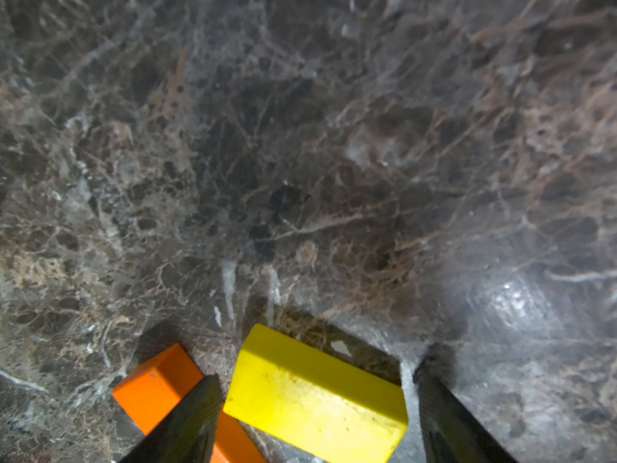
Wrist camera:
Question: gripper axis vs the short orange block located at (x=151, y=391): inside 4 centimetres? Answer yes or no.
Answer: no

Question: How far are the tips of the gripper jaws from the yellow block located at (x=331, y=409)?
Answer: 0.9 centimetres

